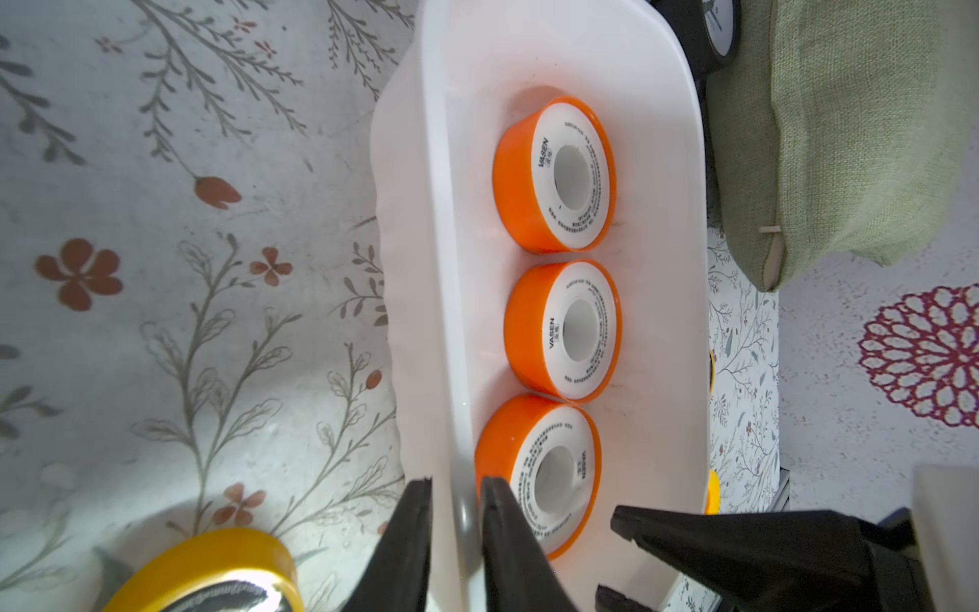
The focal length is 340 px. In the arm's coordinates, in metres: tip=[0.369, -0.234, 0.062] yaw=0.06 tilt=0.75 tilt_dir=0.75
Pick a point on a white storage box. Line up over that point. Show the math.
White storage box: at (674, 158)
Spot straight below the gripper: (386, 433)
Offset right in the picture ≈ 0.129 m
Offset up in the picture ≈ 0.115 m
Picture right, in the arm's axes = (cos(yaw), sin(yaw)) = (cos(0.06), sin(0.06)) = (0.998, 0.060)
Picture up, in the arm's axes = (-sin(yaw), cos(yaw)) = (-0.060, 0.998)
Move = offset right · picture right + offset up · picture up = 0.129 · (0.998, 0.060) + 0.115 · (-0.060, 0.998) = (0.122, 0.123) m
New position = tip + move = (0.369, -0.234) + (0.122, 0.123) = (0.491, -0.111) m
Distance to move = √(0.122² + 0.123²) = 0.173 m
Lined up before the move (within 0.02 m)? 0.173 ≥ 0.02, so no
